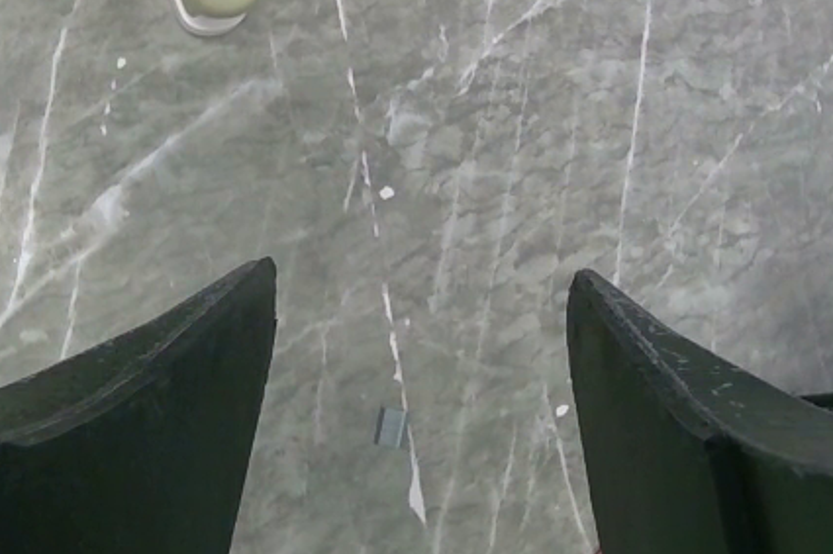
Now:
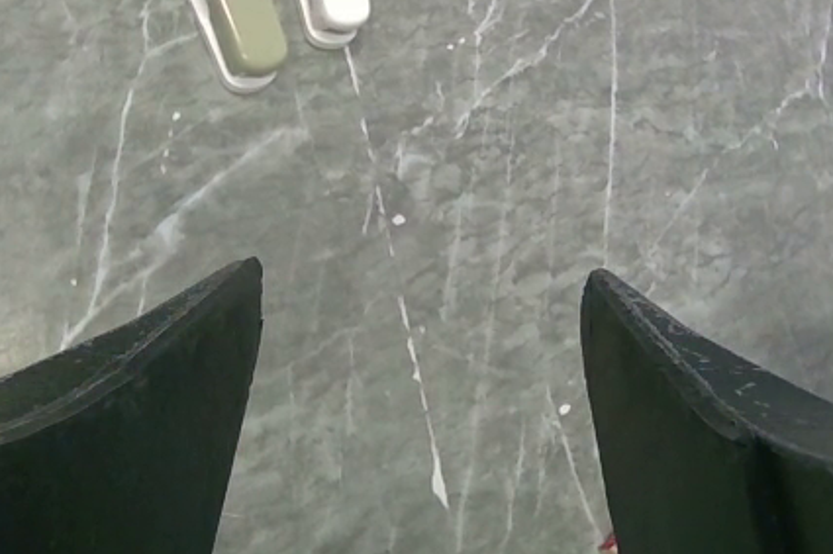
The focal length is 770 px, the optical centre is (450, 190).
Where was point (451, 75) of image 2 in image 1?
[458, 16]
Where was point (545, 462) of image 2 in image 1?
[536, 470]
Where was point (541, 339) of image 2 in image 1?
[542, 332]
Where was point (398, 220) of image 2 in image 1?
[386, 193]
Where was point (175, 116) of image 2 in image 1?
[120, 63]
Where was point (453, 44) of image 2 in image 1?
out of view
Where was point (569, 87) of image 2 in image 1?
[595, 34]
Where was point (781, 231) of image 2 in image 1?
[814, 207]
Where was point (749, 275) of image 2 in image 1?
[776, 256]
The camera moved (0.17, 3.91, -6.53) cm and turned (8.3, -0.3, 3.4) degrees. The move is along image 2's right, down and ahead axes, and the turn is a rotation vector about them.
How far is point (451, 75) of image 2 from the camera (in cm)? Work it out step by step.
Same point in image 1: (458, 16)
Lens distortion: small
Without the rotation = (458, 16) rotated by (-8.3, 0.3, -3.4) degrees = (455, 130)
Shift in y = 130 - 75 = 55 px
Pixels from centre = 130 - 190 = -60 px
Depth = (focal length * move down - pixels from centre * move ahead) / shift = (770 * 3.91 - (-60) * (-6.53)) / 55 = (3010.7 - 391.8) / 55 = 2618.9 / 55 = 47.6 cm
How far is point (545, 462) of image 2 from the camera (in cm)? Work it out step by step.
Same point in image 1: (536, 470)
Lens distortion: small
Without the rotation = (536, 470) rotated by (-8.3, 0.3, -3.4) degrees = (567, 598)
Shift in y = 598 - 462 = 136 px
Pixels from centre = 598 - 190 = 408 px
Depth = (focal length * move down - pixels from centre * move ahead) / shift = (770 * 3.91 - 408 * (-6.53)) / 136 = (3010.7 - (-2664.24)) / 136 = 5674.94 / 136 = 41.7 cm
